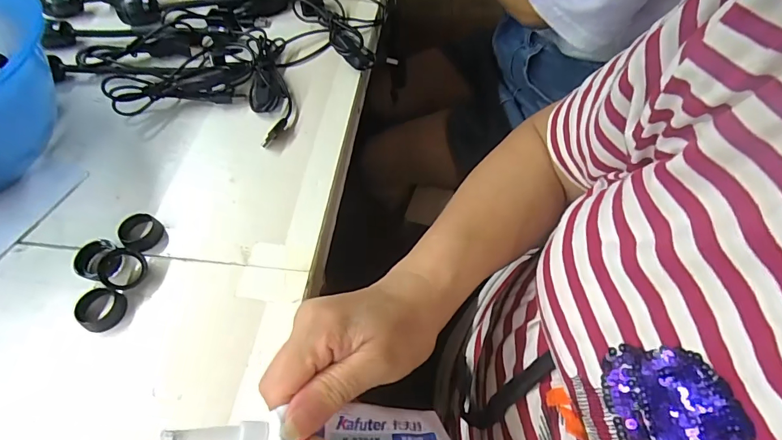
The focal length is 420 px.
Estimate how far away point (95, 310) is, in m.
0.275
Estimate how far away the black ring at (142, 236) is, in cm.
31.3
